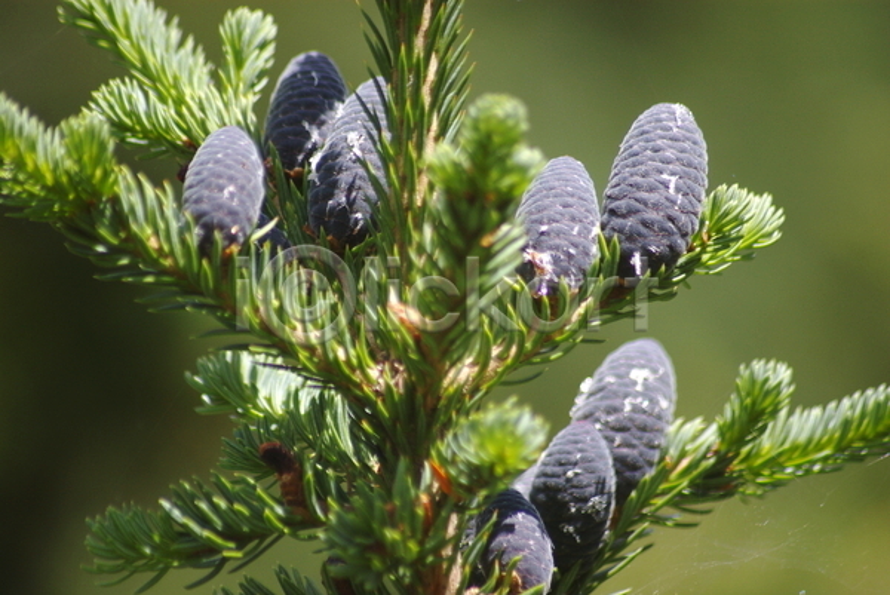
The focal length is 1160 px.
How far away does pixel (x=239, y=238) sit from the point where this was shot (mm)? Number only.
383

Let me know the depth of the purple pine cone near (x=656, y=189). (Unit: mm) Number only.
414

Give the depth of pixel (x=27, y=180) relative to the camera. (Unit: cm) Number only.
35.5

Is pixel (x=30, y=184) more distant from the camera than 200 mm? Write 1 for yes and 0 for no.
1

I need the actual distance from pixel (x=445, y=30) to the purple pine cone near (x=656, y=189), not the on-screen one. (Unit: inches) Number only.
3.8

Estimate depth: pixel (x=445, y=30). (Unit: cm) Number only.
42.3

